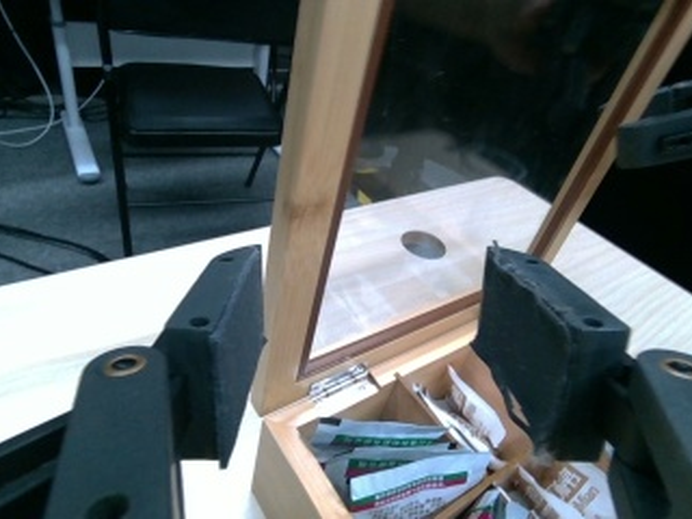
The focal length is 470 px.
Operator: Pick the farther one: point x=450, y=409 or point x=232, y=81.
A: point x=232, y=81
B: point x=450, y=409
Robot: A: point x=232, y=81
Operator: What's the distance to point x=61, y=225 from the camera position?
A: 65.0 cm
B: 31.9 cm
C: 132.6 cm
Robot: C: 132.6 cm
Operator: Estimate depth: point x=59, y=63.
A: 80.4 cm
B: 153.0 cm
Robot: B: 153.0 cm
